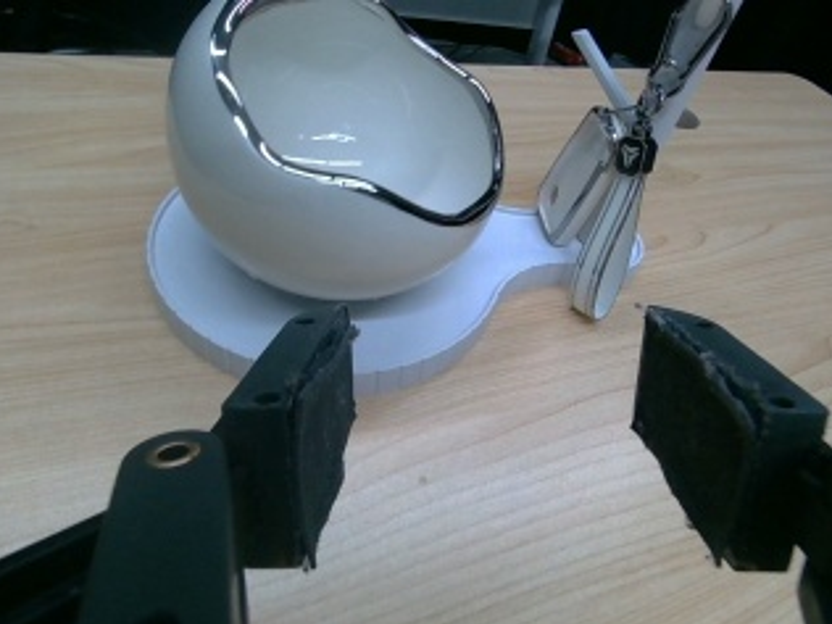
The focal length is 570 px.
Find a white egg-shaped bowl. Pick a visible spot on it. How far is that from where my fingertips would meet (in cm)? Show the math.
Where the fingertips would meet: pixel (491, 354), depth ≈ 11.4 cm
White egg-shaped bowl: pixel (335, 143), depth ≈ 27.6 cm
Forward = object depth - fingertip depth = 27.6 - 11.4 = 16.2 cm
Right of the fingertips ≈ -6.1 cm
Down from the fingertips ≈ -9.1 cm
Straight-line distance = √(forward² + right² + down²) = √(16.2² + (-6.1)² + (-9.1)²) = 19.6 cm
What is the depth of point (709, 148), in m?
0.466
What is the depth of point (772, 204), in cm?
42.0
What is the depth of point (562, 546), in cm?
21.1
